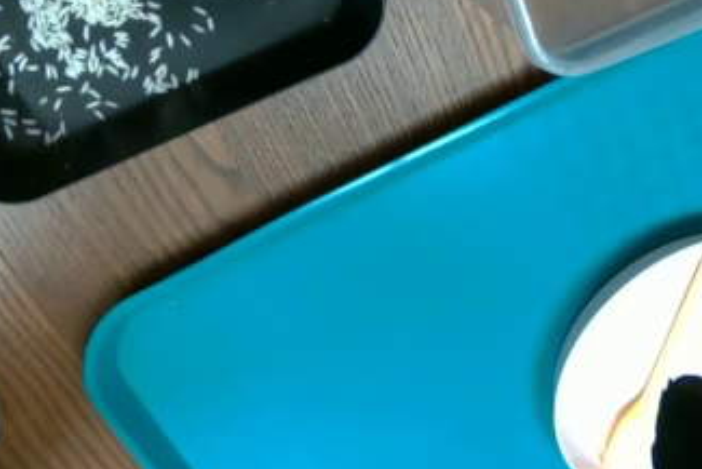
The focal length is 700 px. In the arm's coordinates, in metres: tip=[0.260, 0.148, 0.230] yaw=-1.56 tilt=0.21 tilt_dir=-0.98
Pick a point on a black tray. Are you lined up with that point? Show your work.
Black tray: pixel (273, 46)
Spot straight below the gripper: (235, 54)
Gap right in the image: about 0.017 m
Gap up in the image: about 0.004 m
Image right, in the arm's axes = (cos(yaw), sin(yaw)) = (cos(-1.56), sin(-1.56)) = (0.011, -1.000)
Image up, in the arm's axes = (-sin(yaw), cos(yaw)) = (1.000, 0.011)
Move = gap right * image right + gap up * image up = 0.017 * (0.011, -1.000) + 0.004 * (1.000, 0.011) = (0.004, -0.017) m
Goal = tip + move = (0.260, 0.148) + (0.004, -0.017) = (0.264, 0.131) m
Length of the move = sqrt(0.004^2 + (-0.017)^2) = 0.017 m
Lined up (within 0.02 m)? 0.017 < 0.02, so yes
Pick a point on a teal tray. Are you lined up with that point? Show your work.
Teal tray: pixel (320, 377)
Spot straight below the gripper: (235, 54)
Gap right in the image: about 0.039 m
Gap up in the image: about -0.179 m
Image right, in the arm's axes = (cos(yaw), sin(yaw)) = (cos(-1.56), sin(-1.56)) = (0.011, -1.000)
Image up, in the arm's axes = (-sin(yaw), cos(yaw)) = (1.000, 0.011)
Move = gap right * image right + gap up * image up = 0.039 * (0.011, -1.000) + (-0.179) * (1.000, 0.011) = (-0.179, -0.041) m
Goal = tip + move = (0.260, 0.148) + (-0.179, -0.041) = (0.081, 0.107) m
Length of the move = sqrt((-0.179)^2 + (-0.041)^2) = 0.184 m
Lined up (within 0.02 m)? 0.184 >= 0.02, so no
